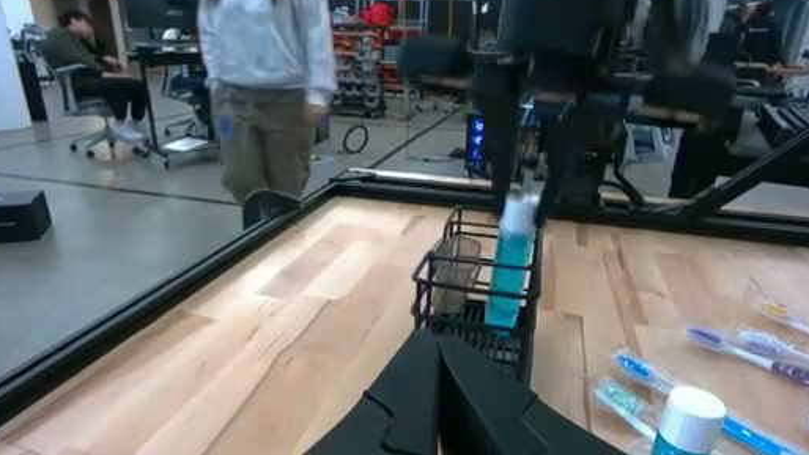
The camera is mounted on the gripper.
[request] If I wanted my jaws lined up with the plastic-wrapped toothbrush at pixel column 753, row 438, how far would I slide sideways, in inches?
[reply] 9.7 in to the right
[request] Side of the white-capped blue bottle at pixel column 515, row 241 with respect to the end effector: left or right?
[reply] Right
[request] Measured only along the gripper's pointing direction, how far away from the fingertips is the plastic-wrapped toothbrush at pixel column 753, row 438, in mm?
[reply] 196 mm
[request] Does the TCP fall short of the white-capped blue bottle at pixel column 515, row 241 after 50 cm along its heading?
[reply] No
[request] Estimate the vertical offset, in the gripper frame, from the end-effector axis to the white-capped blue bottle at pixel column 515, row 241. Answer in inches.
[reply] 1.9 in down
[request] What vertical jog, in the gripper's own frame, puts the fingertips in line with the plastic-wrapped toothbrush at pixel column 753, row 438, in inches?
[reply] 7.1 in down
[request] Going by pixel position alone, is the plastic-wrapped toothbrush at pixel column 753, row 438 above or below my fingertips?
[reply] Below
